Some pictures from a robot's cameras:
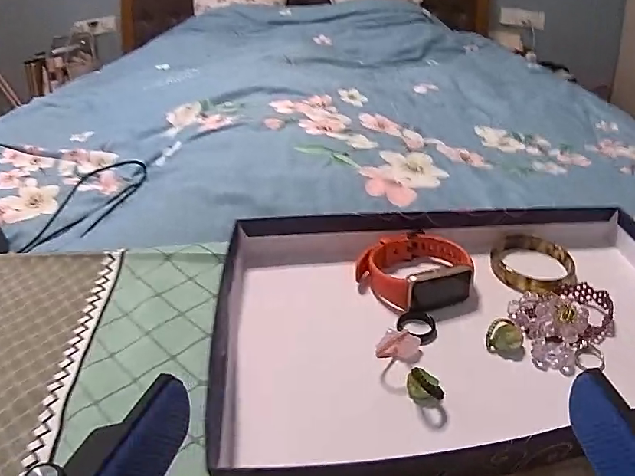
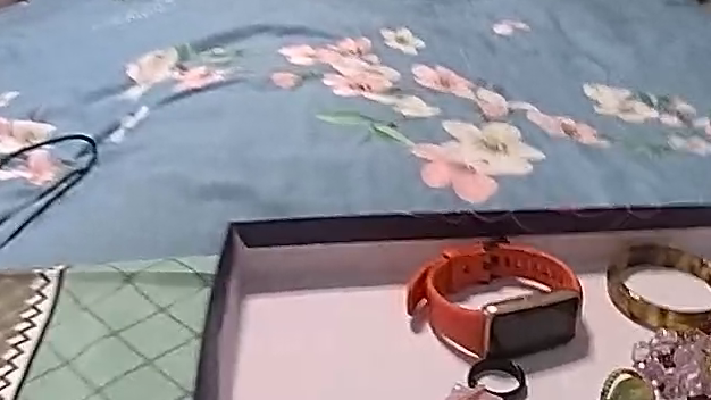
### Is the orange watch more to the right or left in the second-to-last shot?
right

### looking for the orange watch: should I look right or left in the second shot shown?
right

